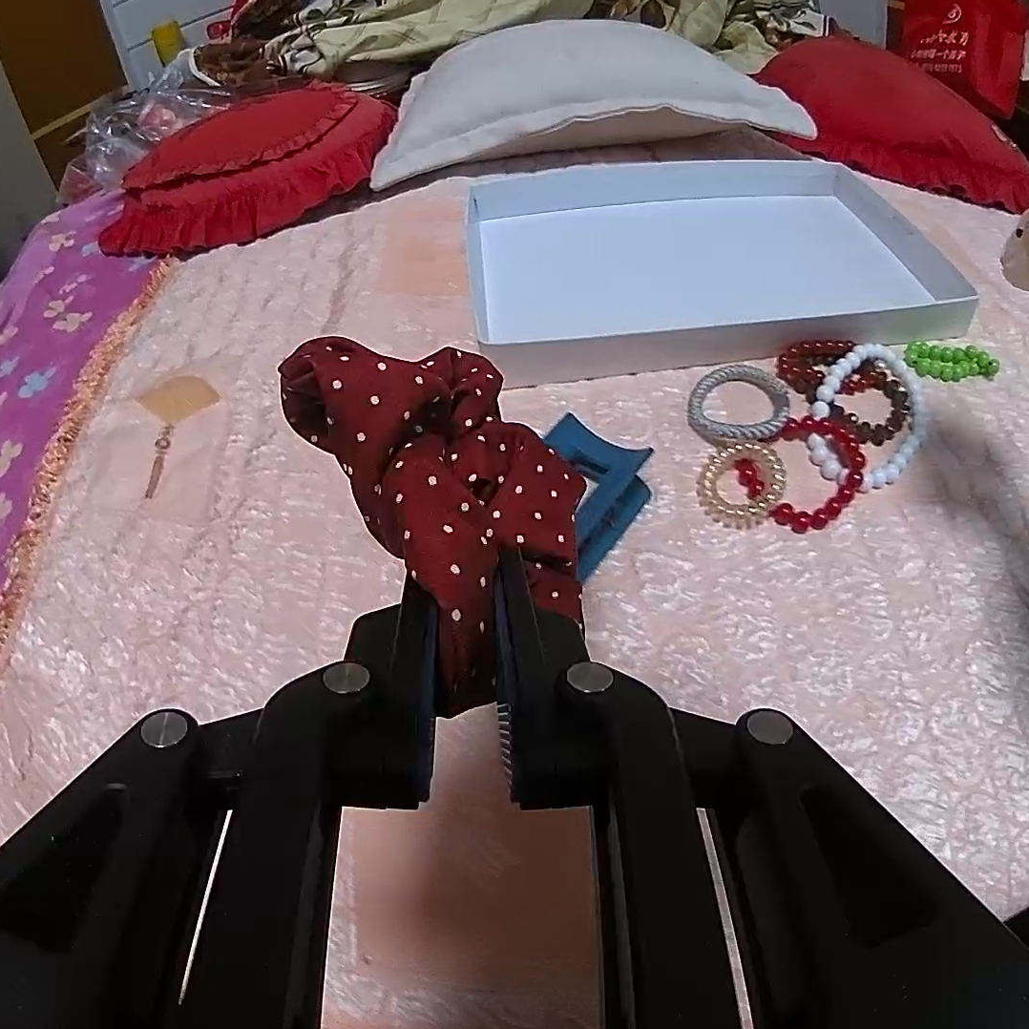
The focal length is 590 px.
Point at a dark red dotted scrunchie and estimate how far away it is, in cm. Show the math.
Pixel: (440, 452)
Edge pixels: (370, 535), (547, 443)
Span in pixels = sqrt((547 - 370)^2 + (535 - 443)^2) = 199 px
Physical span ≈ 4.7 cm
Distance from the camera = focal length * physical span / span in pixels = 590 * 4.7 / 199 = 13.9 cm
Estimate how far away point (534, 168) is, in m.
0.523
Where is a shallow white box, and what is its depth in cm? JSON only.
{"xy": [717, 347], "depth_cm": 29.7}
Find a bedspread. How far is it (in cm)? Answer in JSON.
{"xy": [803, 662], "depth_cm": 18.9}
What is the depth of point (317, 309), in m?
0.408
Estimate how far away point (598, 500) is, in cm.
22.8
